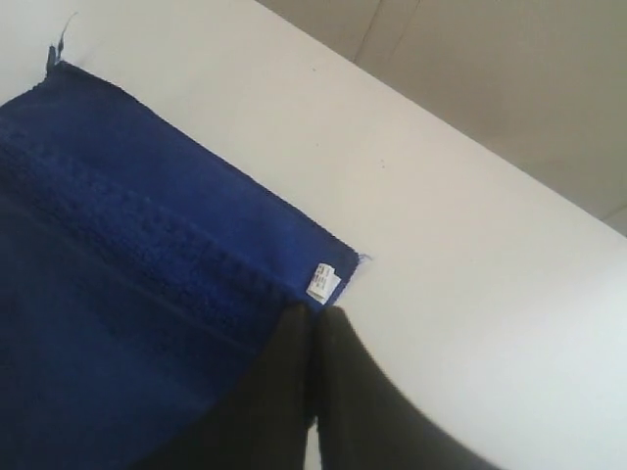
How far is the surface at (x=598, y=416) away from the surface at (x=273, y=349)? 37.7 cm
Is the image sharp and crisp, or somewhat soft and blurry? Somewhat soft and blurry
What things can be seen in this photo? A blue cloth, a small white tag, a pale surface and a dark gripper
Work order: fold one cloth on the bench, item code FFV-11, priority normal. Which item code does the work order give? FFV-11
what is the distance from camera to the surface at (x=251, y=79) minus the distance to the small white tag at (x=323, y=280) 9.1 cm
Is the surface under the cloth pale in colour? Yes, it is.
